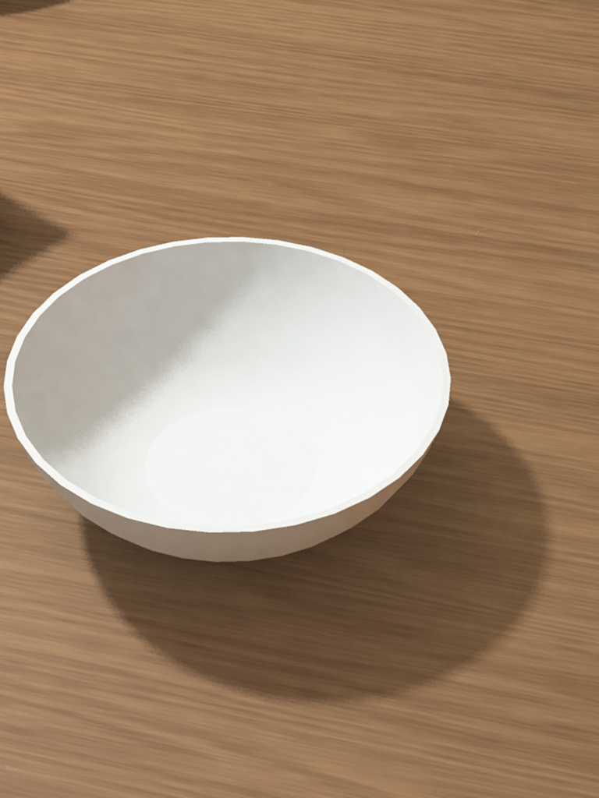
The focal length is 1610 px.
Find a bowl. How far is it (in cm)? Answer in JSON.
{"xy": [227, 395], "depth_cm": 69.4}
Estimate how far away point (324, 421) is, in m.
0.68
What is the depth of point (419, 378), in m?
0.65
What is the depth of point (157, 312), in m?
0.69
